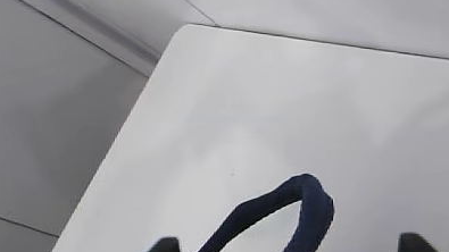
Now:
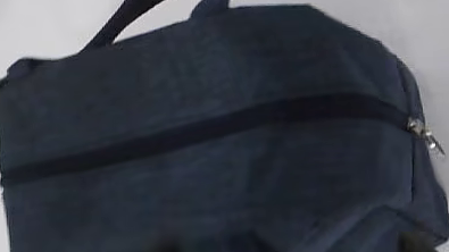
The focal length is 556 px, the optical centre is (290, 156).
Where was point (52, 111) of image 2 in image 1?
out of view
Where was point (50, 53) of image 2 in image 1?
[177, 234]
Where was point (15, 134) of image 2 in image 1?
out of view
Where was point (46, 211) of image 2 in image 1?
out of view
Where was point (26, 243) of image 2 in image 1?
out of view
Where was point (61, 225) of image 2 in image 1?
out of view
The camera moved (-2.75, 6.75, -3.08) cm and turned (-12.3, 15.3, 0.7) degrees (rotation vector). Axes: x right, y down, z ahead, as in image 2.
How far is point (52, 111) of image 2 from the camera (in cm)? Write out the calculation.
Same point in image 1: out of view, so can't triangulate
Estimated depth: about 29.1 cm
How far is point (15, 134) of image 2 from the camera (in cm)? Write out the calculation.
Same point in image 1: out of view, so can't triangulate
Estimated depth: about 30.2 cm
